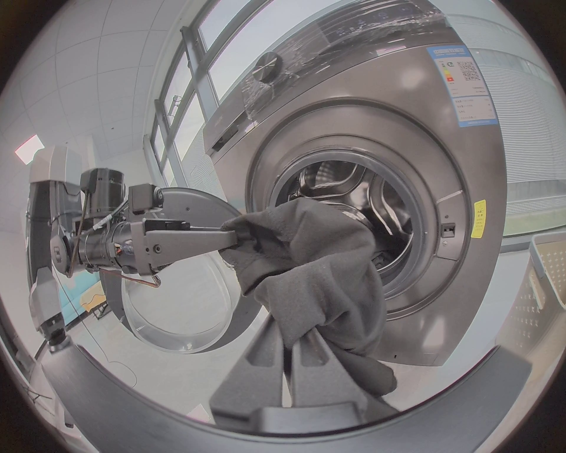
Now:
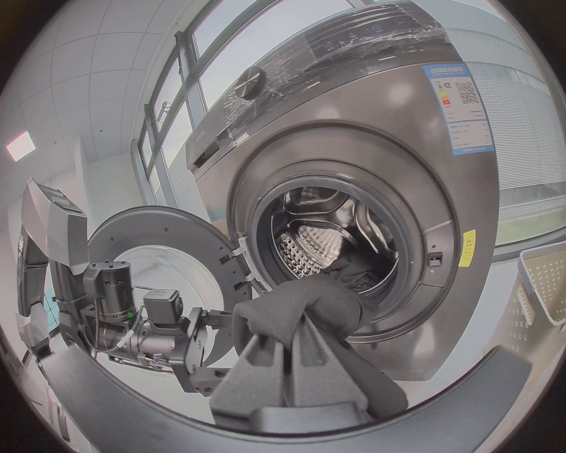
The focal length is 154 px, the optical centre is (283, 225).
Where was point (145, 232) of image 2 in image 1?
[167, 211]
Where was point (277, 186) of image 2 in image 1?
[295, 162]
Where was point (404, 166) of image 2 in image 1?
[414, 139]
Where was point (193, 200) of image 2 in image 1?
[207, 190]
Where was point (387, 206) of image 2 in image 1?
[400, 177]
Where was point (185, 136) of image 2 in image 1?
[197, 128]
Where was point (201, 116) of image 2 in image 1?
[213, 106]
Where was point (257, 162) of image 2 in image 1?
[275, 141]
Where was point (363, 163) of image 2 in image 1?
[377, 136]
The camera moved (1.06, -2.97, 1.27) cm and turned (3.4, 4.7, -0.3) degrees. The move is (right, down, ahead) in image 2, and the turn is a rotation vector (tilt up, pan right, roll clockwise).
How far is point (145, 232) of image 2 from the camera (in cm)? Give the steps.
In image 1: (167, 211)
Lens distortion: too large to triangulate
Depth by eye ≈ 25.2 cm
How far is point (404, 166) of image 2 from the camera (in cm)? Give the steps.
In image 1: (414, 139)
Lens distortion: too large to triangulate
Depth by eye ≈ 14.7 cm
